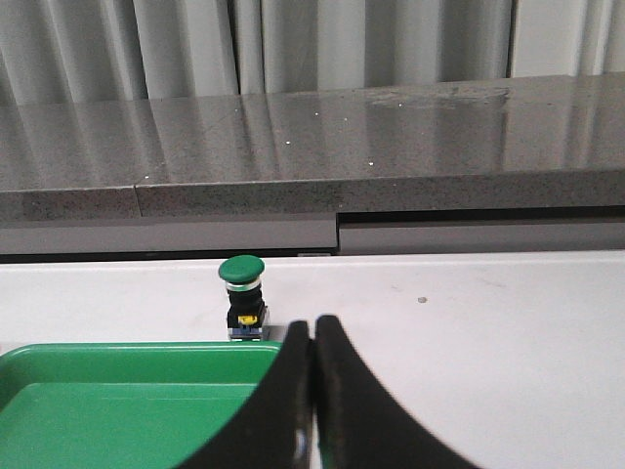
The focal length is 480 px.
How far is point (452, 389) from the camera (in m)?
0.36
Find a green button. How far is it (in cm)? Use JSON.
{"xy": [241, 269], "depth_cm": 39.7}
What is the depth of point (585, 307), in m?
0.45
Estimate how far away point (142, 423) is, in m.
0.35
